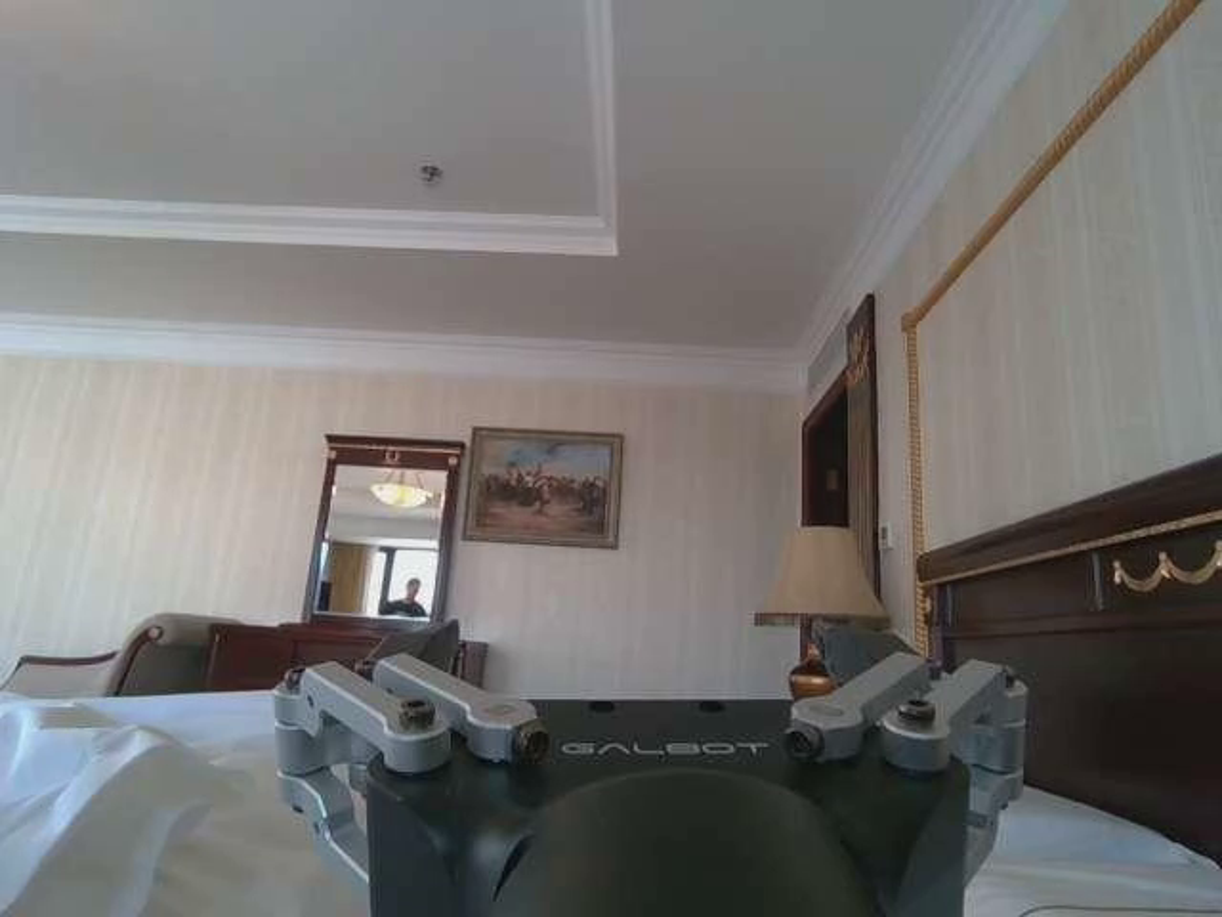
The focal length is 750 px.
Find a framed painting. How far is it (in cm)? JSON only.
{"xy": [541, 486], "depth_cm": 387.3}
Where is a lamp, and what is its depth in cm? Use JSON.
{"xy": [821, 583], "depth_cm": 235.6}
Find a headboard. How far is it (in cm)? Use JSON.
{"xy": [1093, 597], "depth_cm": 128.4}
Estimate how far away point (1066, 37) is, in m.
1.56
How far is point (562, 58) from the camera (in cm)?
225.3
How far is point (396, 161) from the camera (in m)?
2.79
